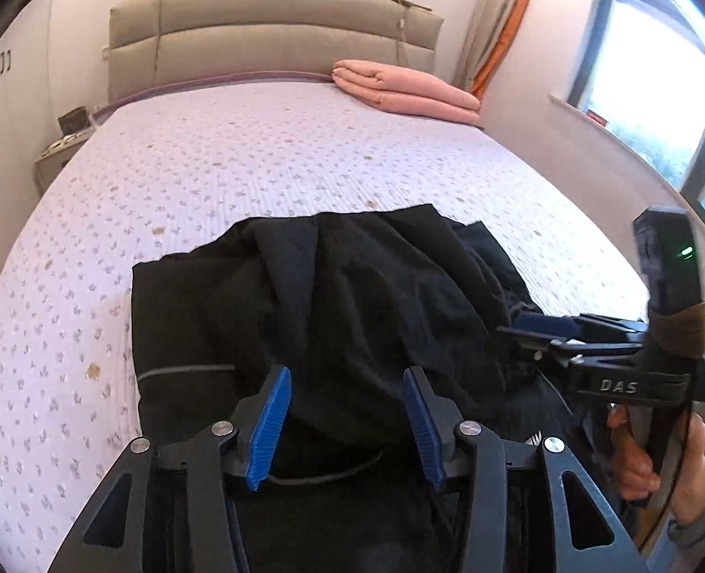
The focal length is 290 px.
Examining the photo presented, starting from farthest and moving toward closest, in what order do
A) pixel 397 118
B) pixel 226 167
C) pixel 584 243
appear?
pixel 397 118
pixel 584 243
pixel 226 167

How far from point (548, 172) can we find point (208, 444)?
2.091 meters

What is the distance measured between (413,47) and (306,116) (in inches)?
47.65

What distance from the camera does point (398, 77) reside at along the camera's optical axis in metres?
0.996

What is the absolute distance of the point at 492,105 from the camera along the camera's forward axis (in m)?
1.717

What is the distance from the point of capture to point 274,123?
760 millimetres

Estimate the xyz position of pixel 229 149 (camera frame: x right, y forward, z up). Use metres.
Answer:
(-0.293, 0.600, 0.330)

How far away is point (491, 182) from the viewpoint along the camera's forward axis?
0.761 meters

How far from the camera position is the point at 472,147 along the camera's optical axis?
3.247 ft

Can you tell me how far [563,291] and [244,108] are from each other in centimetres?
110.7

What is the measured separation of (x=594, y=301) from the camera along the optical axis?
0.491m

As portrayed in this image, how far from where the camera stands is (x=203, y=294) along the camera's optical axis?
9.97 inches

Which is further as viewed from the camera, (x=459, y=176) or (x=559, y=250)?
(x=459, y=176)

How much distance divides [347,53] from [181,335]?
173.0 cm

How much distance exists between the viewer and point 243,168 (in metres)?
0.541

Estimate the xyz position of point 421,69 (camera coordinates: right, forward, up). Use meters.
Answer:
(0.452, 1.492, 1.426)

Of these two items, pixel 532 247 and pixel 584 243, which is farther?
pixel 584 243

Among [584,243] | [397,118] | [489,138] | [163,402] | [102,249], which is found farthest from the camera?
[489,138]

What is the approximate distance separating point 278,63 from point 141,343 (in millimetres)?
1581

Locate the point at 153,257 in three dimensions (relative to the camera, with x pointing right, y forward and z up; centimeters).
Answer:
(-28.3, 34.6, 4.4)

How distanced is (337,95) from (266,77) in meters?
0.423

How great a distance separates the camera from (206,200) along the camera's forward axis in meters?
0.450
